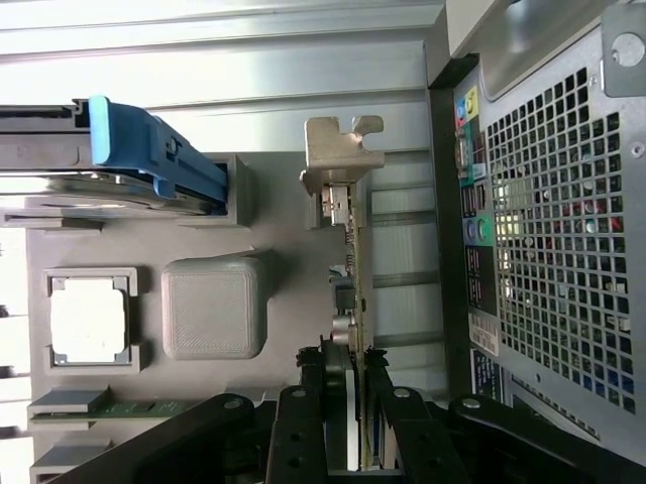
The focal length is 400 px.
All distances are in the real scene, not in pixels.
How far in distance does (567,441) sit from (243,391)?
0.200 metres

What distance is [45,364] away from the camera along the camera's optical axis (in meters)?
0.237

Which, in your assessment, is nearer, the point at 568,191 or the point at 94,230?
the point at 568,191

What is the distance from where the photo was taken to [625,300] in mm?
118

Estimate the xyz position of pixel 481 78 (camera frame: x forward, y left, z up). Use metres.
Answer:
(0.200, -0.081, 0.086)

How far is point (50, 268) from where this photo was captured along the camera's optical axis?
248mm

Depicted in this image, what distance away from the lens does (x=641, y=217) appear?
110 mm

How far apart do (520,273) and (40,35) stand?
1.040 ft

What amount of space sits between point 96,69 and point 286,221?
157 mm

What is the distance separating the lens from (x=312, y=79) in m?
0.254

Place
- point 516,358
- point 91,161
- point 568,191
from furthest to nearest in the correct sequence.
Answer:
point 516,358
point 568,191
point 91,161

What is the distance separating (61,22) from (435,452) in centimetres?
31.7

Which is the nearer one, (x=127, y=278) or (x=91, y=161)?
(x=91, y=161)

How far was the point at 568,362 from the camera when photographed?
14.8 centimetres

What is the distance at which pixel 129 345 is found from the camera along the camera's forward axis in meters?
0.240

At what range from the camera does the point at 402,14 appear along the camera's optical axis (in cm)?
25.3

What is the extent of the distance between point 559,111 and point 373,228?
0.433 ft

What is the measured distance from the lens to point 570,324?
0.479 ft

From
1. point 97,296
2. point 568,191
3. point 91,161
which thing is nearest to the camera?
point 91,161

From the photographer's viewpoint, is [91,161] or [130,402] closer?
[91,161]

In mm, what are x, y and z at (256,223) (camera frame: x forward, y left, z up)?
(251, 41, 15)

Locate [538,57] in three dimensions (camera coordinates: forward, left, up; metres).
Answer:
(0.153, -0.084, 0.074)

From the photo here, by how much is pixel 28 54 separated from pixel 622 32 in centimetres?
31.4
